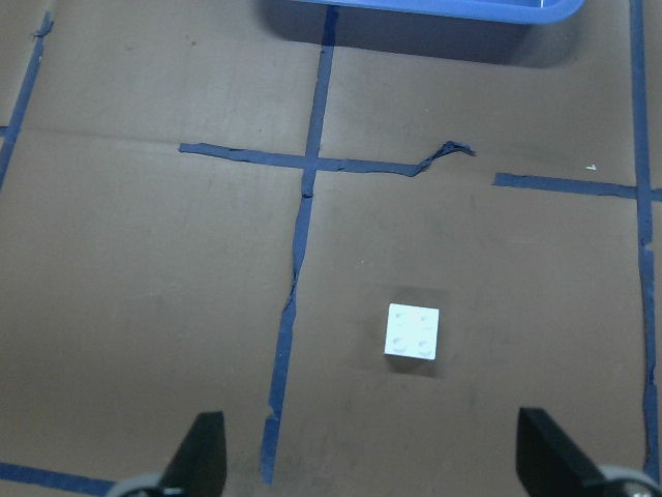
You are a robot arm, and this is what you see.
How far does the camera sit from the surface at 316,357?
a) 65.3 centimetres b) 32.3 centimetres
b) 32.3 centimetres
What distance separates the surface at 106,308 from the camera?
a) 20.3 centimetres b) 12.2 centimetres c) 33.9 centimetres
c) 33.9 centimetres
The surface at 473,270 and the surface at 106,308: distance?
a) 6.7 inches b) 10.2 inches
b) 10.2 inches
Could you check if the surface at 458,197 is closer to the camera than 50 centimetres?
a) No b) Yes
b) Yes
